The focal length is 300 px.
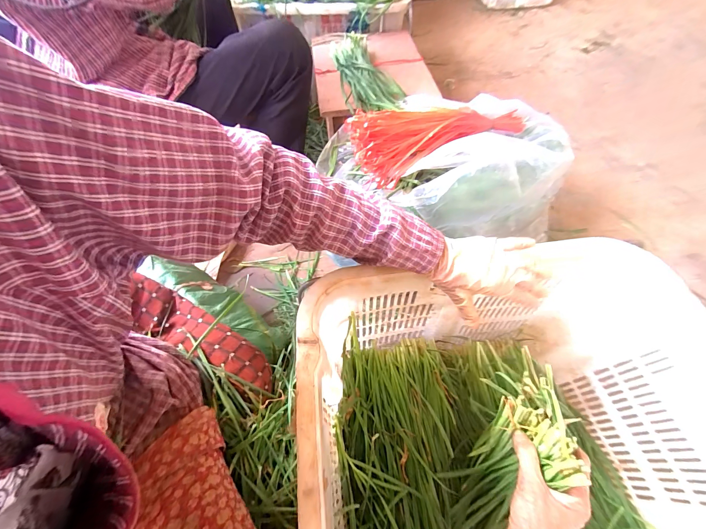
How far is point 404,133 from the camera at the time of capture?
1.913 feet

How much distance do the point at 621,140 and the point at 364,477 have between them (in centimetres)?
140.2

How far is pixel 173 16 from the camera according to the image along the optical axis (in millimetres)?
741

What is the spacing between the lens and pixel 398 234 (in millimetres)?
332

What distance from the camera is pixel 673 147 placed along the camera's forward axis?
106.6 cm

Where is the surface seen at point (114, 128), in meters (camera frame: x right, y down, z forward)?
(-0.147, -0.084, 0.185)

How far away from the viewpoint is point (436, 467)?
45.4 centimetres

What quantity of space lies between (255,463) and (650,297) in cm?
56.6

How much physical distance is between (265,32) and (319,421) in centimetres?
70.2

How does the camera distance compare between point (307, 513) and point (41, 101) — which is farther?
point (307, 513)

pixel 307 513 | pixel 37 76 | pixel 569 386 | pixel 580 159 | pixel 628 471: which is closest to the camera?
pixel 37 76

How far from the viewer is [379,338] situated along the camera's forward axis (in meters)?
0.564

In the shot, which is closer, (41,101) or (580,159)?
(41,101)

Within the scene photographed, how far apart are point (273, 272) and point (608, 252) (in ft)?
2.322

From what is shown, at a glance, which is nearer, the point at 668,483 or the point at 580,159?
the point at 668,483

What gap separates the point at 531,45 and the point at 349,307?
5.993ft

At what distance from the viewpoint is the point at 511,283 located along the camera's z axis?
0.358 meters

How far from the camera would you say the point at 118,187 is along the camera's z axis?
0.204m

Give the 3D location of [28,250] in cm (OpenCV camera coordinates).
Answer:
(-18.4, -0.8, 17.0)

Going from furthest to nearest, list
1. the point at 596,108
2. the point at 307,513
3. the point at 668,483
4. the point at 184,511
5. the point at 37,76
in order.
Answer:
1. the point at 596,108
2. the point at 668,483
3. the point at 184,511
4. the point at 307,513
5. the point at 37,76

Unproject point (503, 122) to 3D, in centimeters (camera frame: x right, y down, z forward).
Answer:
(30.0, -28.4, 59.8)

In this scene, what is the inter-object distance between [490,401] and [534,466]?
0.587ft

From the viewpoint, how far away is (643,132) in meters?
1.116
